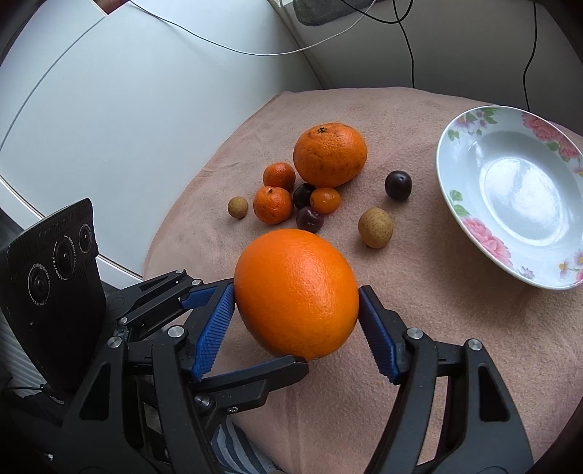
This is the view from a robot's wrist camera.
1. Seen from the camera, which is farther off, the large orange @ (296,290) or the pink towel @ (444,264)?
The more distant is the pink towel.
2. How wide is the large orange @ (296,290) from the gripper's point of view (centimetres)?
Around 5.9cm, I'd say.
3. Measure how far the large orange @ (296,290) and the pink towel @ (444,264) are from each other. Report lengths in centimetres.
I get 11.3cm.
